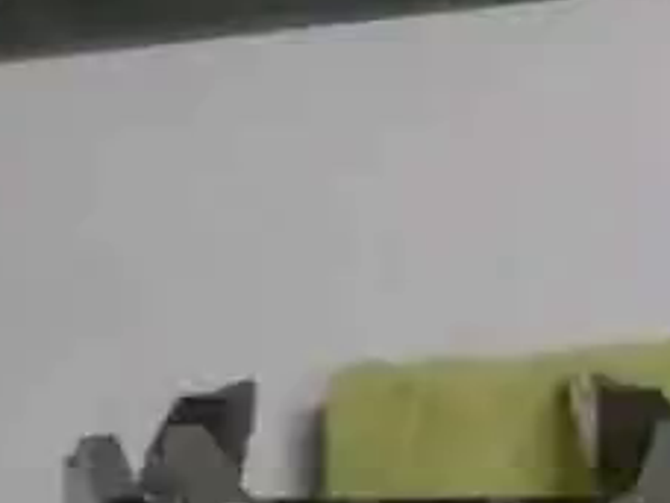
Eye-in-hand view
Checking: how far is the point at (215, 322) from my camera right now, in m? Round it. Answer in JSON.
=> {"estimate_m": 0.27}
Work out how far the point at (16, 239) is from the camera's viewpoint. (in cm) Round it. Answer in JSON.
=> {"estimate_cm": 31}
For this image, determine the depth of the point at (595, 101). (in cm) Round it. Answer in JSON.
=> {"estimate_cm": 33}
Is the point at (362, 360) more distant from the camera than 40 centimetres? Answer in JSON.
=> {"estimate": false}
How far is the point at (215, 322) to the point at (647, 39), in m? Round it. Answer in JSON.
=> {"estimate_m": 0.21}
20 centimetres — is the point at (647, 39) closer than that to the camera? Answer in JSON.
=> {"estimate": false}
